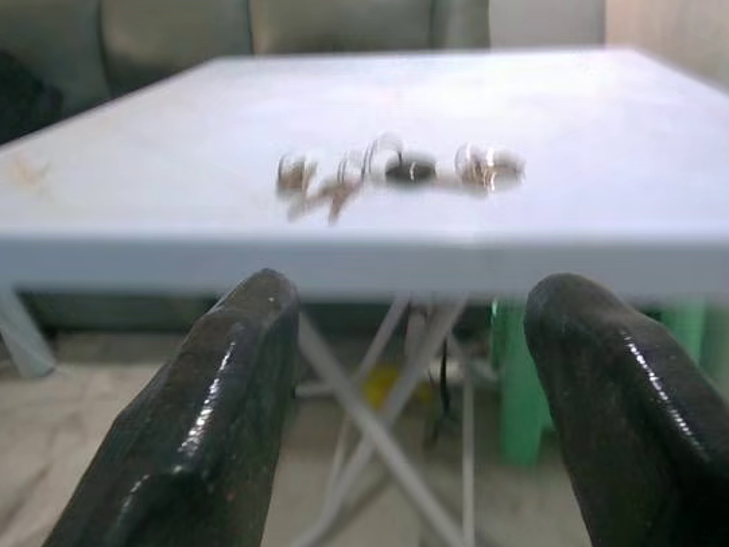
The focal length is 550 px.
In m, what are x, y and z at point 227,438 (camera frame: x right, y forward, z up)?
(-0.015, 0.061, -0.018)

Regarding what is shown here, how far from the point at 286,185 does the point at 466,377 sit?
2.649 feet

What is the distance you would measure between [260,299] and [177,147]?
0.505 m

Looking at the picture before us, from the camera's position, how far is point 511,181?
383 millimetres

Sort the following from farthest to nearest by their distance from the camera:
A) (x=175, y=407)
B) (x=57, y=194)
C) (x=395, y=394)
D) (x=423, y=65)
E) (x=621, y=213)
(x=423, y=65)
(x=395, y=394)
(x=57, y=194)
(x=621, y=213)
(x=175, y=407)

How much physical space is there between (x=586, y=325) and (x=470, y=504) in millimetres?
838

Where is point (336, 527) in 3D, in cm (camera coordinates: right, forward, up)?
(-5.0, 96.1, -44.6)

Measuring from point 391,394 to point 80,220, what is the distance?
16.29 inches

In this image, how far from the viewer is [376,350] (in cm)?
104.4

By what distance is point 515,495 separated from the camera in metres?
0.983

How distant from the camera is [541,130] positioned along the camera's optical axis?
49.1cm

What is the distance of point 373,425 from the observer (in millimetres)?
660

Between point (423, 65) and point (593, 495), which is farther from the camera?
point (423, 65)

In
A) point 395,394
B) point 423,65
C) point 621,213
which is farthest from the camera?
point 423,65

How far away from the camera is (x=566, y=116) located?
0.530 meters

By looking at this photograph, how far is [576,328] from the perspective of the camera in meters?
0.081

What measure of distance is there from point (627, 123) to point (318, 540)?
0.814 m

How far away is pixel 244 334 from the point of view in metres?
0.073

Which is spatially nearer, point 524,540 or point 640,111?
point 640,111

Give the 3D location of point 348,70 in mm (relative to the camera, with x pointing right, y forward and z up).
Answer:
(-26, 842, 318)

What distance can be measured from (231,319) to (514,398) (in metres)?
0.970

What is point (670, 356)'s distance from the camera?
0.223 feet

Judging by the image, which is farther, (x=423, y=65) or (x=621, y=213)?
(x=423, y=65)
